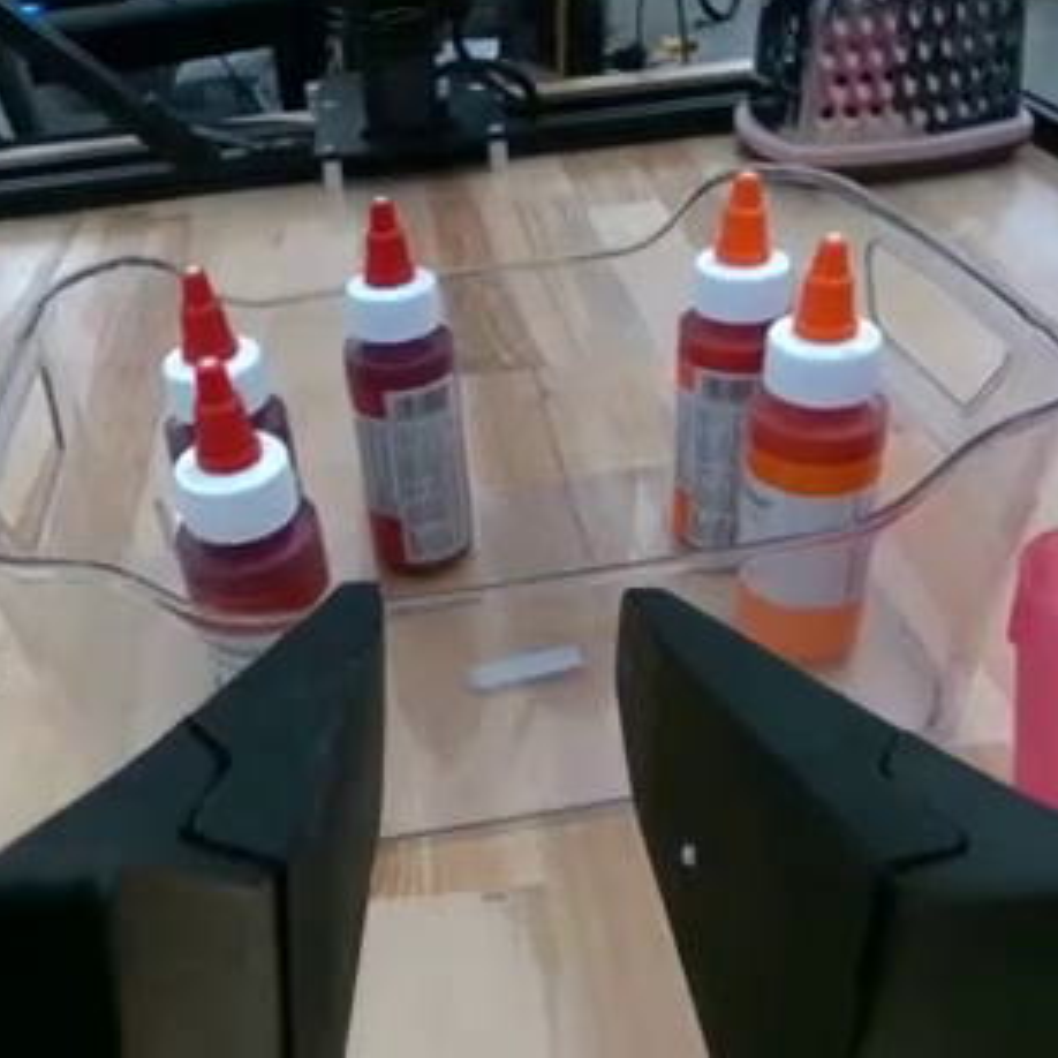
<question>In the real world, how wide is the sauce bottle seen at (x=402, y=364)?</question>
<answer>3.1cm</answer>
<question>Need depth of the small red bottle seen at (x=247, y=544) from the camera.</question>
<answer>25.5cm</answer>
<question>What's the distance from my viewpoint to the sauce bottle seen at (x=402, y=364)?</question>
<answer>32.2cm</answer>
